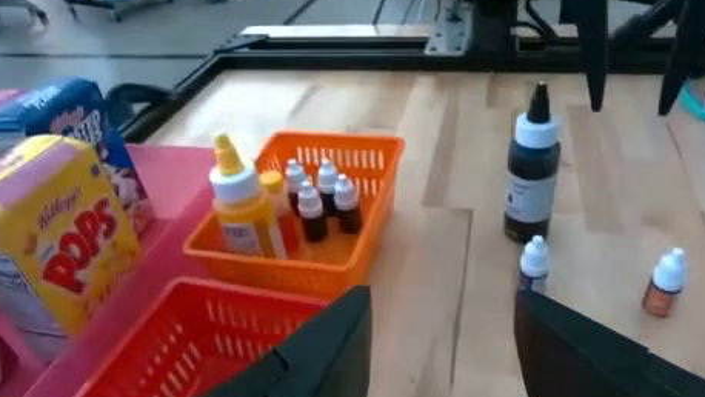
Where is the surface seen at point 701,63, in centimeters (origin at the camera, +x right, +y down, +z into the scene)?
(37.8, -14.7, 51.1)

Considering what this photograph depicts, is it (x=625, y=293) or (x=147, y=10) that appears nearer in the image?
(x=625, y=293)

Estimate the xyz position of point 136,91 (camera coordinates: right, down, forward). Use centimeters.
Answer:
(-24.5, -12.1, 59.9)

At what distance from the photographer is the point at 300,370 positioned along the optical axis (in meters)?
0.068

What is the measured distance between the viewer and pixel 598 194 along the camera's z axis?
0.399 meters

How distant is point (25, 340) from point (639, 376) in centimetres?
34.7

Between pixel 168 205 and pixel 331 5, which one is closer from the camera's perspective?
pixel 168 205

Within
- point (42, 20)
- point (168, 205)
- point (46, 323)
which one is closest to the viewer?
point (46, 323)

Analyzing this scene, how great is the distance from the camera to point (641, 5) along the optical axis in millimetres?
738

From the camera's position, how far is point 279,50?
71.9 cm

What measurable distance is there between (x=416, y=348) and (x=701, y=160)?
1.056 feet

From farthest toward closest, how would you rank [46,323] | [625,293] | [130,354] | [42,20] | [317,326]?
[42,20] → [625,293] → [46,323] → [130,354] → [317,326]

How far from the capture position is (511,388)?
0.888 feet

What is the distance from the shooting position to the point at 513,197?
34.9 cm

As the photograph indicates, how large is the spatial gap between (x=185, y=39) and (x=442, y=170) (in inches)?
124.64

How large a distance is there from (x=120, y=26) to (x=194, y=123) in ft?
11.516

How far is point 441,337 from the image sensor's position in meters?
0.306

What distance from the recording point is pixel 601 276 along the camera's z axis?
0.328m

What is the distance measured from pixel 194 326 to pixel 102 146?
0.558 ft

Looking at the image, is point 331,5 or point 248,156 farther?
point 331,5

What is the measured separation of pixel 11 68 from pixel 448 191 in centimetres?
351.8

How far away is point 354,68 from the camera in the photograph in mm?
667

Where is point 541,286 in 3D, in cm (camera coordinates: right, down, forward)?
(12.4, 5.8, 31.4)
